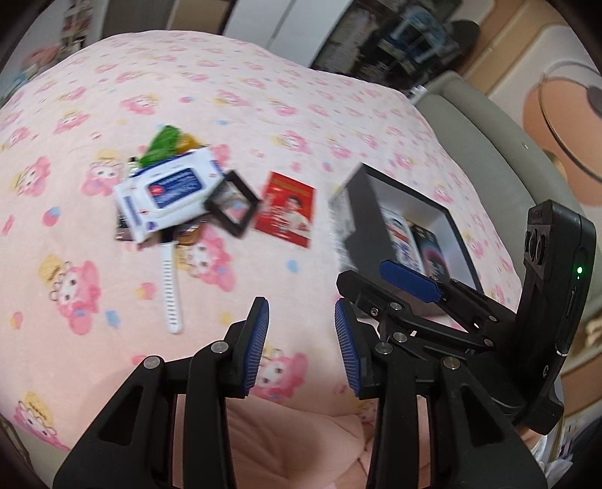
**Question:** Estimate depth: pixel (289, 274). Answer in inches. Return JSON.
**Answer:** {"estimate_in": 12.5}

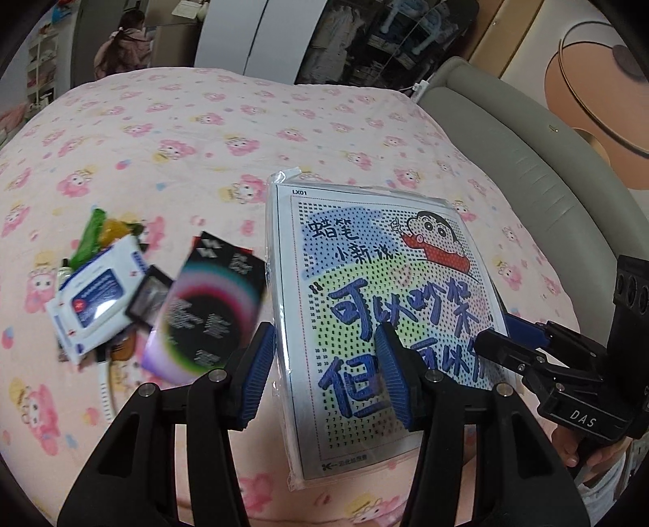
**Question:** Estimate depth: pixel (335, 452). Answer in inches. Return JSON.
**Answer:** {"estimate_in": 3.5}

